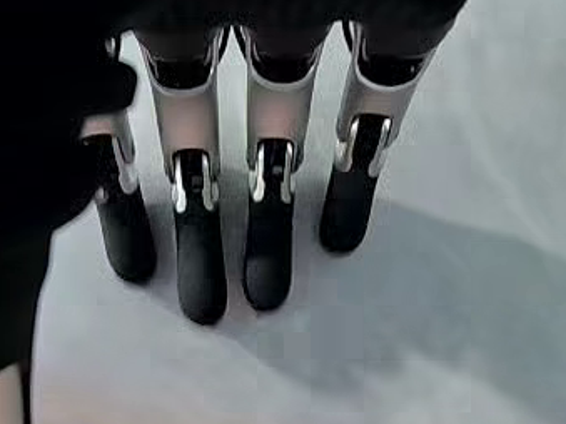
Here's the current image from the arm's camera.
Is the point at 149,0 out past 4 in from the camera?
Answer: no
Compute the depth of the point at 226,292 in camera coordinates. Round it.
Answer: about 7 in
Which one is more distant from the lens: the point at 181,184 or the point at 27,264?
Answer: the point at 181,184
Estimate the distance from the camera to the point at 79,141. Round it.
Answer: about 3 in
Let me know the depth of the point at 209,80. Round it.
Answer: about 5 in
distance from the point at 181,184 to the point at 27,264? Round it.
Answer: about 4 in
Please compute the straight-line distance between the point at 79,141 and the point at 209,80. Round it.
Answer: about 3 in
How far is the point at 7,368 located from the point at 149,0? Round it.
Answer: about 2 in
